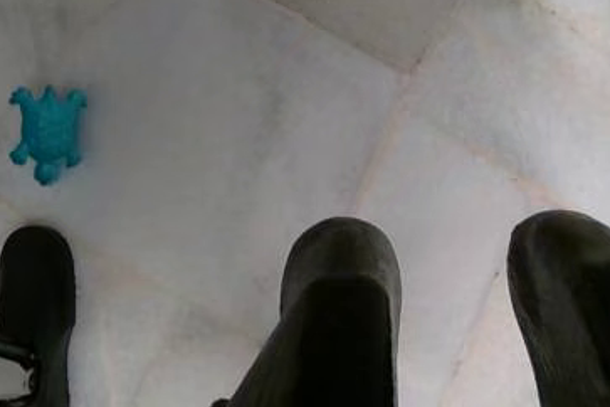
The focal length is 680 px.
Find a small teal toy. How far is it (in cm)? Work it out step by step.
Position in the image: (49, 130)
Edge pixels: (47, 86), (47, 184)
Apparent size = 184 - 86 = 98 px
Actual size ≈ 9.1 cm
Depth = focal length * actual size / apparent size = 680 * 9.1 / 98 = 63.1 cm
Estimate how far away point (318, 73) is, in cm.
64.3
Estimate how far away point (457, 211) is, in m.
0.640
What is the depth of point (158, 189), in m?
0.646
